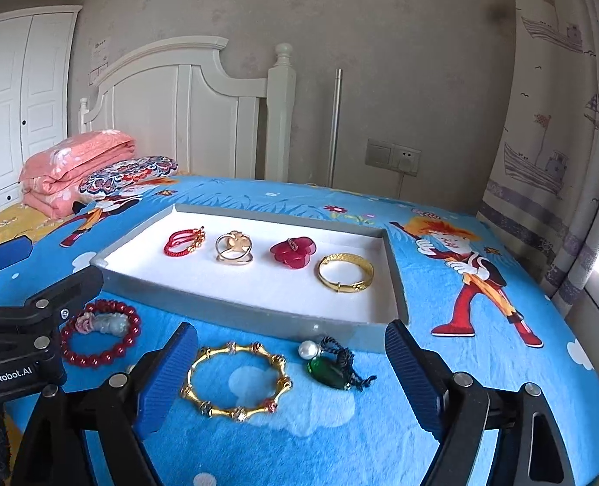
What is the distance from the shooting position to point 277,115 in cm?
80.4

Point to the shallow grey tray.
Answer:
(248, 305)

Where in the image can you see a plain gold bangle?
(346, 273)

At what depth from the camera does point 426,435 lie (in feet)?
0.401

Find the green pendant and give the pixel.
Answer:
[328, 373]

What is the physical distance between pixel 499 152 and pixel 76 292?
29.77 inches

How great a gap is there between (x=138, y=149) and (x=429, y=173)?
1286 mm

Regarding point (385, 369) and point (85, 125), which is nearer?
point (385, 369)

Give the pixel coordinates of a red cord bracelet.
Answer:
[182,243]

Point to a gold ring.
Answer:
(234, 247)

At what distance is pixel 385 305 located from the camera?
0.757ft

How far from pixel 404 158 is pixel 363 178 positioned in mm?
154

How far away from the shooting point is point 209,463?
0.337ft

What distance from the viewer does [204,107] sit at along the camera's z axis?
35.37 inches

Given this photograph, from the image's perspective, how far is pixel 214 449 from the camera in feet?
0.365

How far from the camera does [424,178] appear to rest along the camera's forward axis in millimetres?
779

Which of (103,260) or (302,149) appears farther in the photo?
(302,149)

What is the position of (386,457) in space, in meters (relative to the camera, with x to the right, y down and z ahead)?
(0.052, 0.123, 0.112)

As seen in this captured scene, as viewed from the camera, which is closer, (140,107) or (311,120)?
(311,120)

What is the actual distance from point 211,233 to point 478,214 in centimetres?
61.4

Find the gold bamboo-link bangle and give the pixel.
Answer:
(237, 381)

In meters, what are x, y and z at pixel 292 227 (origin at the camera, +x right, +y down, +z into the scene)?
(-0.009, -0.020, 0.334)

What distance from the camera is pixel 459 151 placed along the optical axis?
699 mm
